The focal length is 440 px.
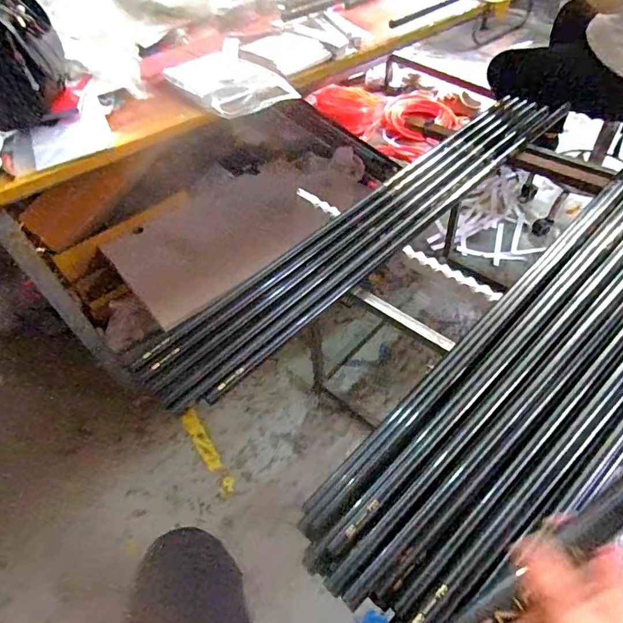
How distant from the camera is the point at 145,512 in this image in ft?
3.861

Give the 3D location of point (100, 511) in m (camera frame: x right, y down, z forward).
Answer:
(-0.566, 0.537, 1.177)

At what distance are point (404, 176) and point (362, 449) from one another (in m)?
0.634

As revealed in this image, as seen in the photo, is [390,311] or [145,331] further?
[145,331]

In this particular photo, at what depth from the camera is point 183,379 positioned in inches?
27.70

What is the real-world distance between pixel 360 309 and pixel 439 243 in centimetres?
40.3

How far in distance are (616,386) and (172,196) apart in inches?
46.05

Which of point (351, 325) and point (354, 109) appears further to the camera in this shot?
point (354, 109)

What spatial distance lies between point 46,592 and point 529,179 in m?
1.920

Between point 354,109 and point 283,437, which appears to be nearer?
point 283,437

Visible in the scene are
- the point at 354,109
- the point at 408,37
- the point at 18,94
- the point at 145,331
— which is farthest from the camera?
the point at 354,109

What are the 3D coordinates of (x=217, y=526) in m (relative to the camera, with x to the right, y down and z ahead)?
(-0.231, 0.529, 1.079)

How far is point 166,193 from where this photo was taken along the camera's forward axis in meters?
1.301

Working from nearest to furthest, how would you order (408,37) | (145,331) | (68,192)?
1. (408,37)
2. (68,192)
3. (145,331)

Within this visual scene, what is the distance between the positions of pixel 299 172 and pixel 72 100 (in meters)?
0.736

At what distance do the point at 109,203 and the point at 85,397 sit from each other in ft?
1.771

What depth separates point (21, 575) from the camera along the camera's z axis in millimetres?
1089

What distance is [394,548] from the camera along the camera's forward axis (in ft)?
1.583

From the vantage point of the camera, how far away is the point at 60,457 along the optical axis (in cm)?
118.6

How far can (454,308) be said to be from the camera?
4.665ft

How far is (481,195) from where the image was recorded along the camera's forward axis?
1640mm

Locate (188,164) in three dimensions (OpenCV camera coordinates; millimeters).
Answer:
(-368, -443, 1321)

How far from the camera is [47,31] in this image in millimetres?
718
